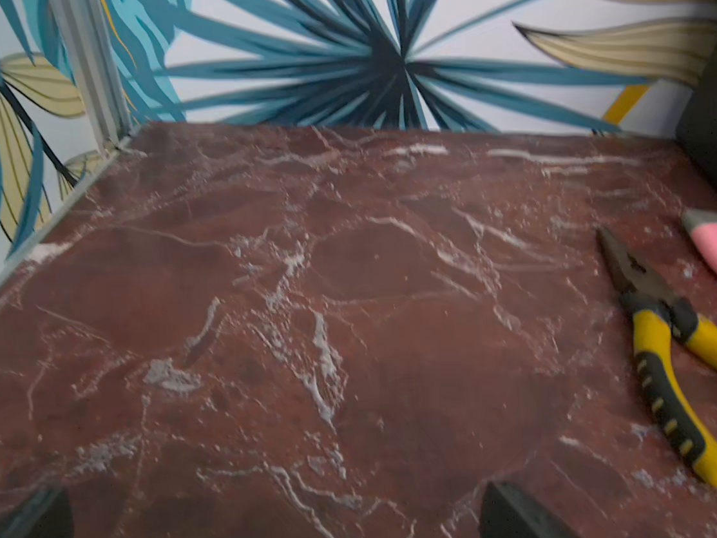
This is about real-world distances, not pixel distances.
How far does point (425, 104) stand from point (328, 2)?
0.132 meters

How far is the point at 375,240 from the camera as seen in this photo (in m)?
0.312

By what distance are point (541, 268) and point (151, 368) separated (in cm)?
24.5

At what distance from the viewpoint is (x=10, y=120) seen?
0.322 metres

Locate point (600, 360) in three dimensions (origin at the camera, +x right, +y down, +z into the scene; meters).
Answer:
(0.121, 0.044, 0.254)

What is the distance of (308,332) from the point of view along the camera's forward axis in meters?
0.248

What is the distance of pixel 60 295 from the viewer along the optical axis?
250 millimetres

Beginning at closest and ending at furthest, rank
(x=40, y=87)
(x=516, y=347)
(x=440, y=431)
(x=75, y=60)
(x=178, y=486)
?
(x=178, y=486)
(x=440, y=431)
(x=516, y=347)
(x=40, y=87)
(x=75, y=60)

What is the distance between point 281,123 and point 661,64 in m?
0.346

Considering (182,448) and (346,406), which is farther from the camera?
(346,406)

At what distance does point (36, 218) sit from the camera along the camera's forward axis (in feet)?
1.193

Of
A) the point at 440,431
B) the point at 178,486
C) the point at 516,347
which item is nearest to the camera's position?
the point at 178,486

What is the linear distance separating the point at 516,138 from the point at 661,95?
0.446 feet

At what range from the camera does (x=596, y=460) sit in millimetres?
215

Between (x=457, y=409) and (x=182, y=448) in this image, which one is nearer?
(x=182, y=448)

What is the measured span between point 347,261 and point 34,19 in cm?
35.7

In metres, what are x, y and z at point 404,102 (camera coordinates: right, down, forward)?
(0.042, -0.158, 0.451)

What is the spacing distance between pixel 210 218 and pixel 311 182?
9.1 centimetres

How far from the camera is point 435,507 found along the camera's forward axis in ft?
0.627

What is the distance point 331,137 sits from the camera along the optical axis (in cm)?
41.8

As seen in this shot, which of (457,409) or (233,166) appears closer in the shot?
(457,409)

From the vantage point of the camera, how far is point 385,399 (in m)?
0.224

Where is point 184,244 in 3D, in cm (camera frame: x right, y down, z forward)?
(-12.6, -1.6, 29.4)
